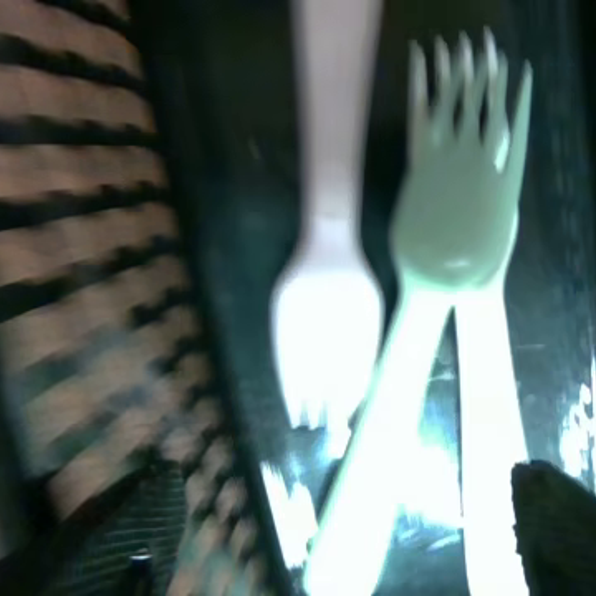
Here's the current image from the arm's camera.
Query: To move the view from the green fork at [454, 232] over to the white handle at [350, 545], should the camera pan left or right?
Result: left
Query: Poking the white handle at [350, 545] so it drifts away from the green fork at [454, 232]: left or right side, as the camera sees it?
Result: right
